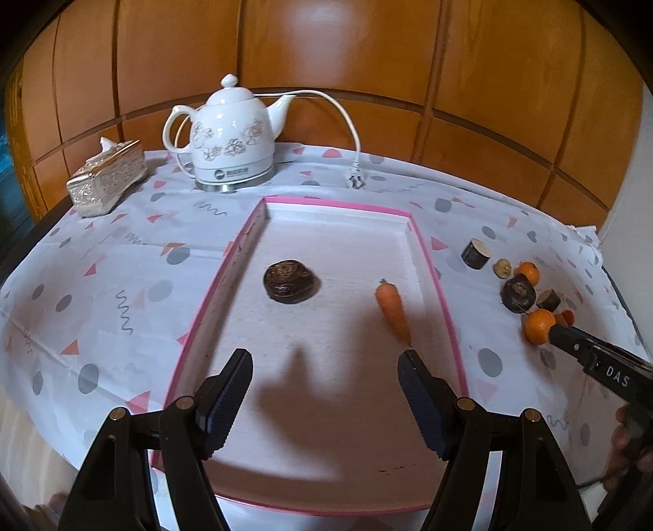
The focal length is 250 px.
1. Say the depth of the white kettle at (234, 136). Measure in metres. Tell me briefly.
About 0.314 meters from the camera.
2. From where this photo was taken, how far away is the dark round fruit at (291, 282)? Measure in metres. Tell me briefly.
That's 0.203 meters.
3. What's the distance from my viewpoint to the pink-rimmed white tray at (425, 262)? Measure in metres. Tell me briefly.
0.235 meters.
4. Given 0.1 meters, is the small carrot at (392, 306) nearer the camera than that?
No.
